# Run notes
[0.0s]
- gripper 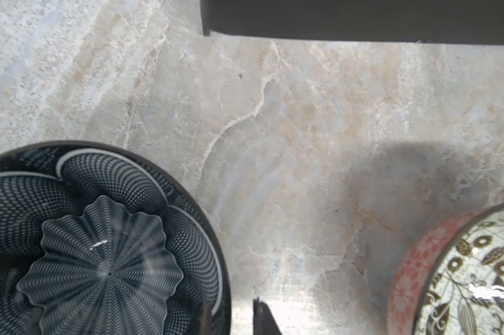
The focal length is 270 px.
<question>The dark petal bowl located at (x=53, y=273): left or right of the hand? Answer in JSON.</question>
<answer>{"value": "left"}</answer>
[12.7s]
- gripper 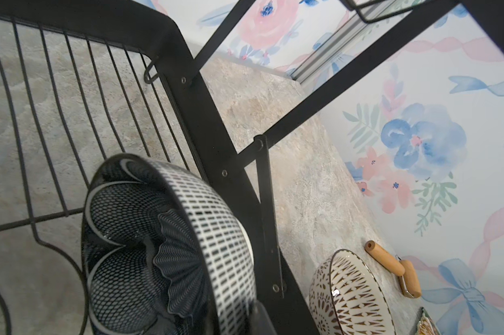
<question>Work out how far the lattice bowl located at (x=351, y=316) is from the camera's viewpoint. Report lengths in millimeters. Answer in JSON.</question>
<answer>{"value_mm": 312}</answer>
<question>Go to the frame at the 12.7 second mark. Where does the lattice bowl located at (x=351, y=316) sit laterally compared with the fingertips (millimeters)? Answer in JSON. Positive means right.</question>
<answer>{"right_mm": 135}</answer>
